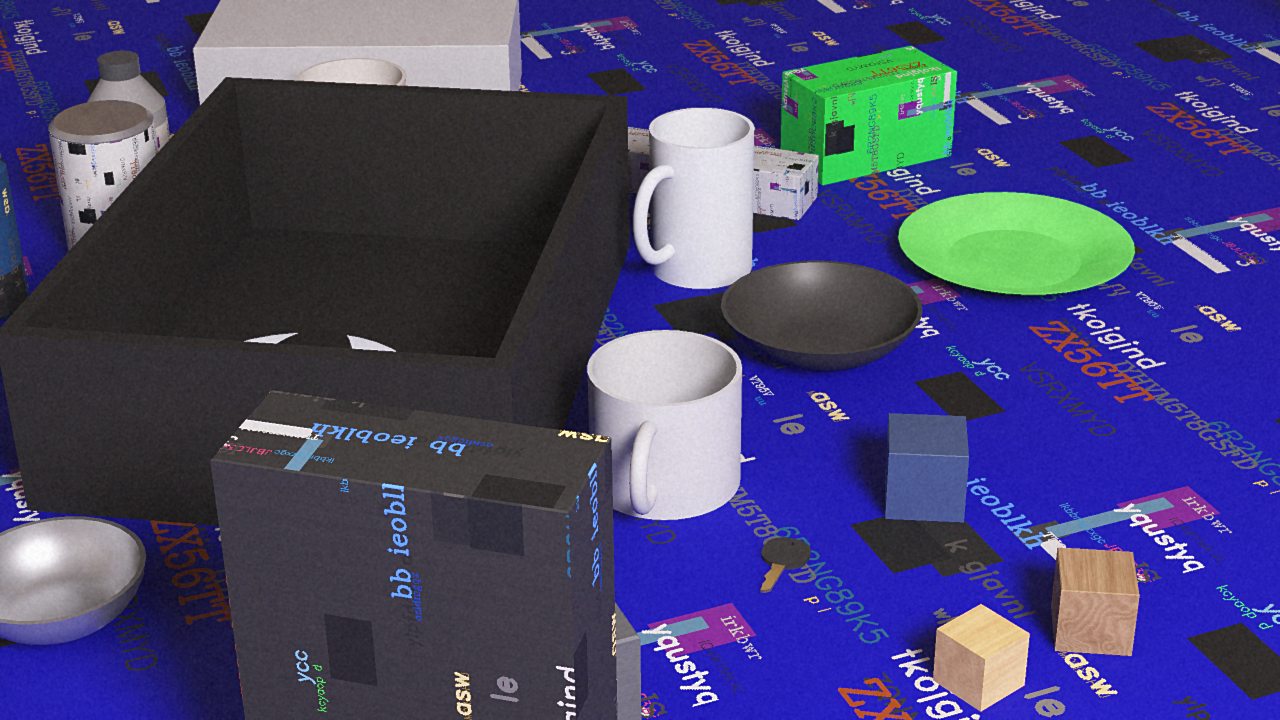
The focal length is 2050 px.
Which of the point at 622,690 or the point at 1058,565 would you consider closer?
the point at 622,690

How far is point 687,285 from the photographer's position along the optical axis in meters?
1.465

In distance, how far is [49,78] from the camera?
1838mm

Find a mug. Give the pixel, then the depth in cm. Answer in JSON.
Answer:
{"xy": [697, 198], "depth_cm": 143.0}

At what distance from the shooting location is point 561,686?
864mm

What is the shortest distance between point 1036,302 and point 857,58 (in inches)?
12.29

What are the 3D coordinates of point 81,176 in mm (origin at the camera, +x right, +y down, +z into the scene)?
(-397, -130, 1453)

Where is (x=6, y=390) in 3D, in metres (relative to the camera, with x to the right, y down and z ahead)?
(-0.366, 0.018, 1.182)

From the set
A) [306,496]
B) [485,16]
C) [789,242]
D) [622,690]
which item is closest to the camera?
[306,496]

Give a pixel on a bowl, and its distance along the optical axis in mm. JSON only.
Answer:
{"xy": [821, 314], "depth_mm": 1417}

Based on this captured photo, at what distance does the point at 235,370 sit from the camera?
1151 mm

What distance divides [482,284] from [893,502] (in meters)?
0.400

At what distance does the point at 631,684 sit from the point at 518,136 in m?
0.566

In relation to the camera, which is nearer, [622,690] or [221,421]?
[622,690]

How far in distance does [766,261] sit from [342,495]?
701mm

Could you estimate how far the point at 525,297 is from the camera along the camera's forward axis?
3.925 ft

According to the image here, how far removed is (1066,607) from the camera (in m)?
1.077

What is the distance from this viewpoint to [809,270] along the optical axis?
1426 mm

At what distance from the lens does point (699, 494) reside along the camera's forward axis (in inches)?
47.37
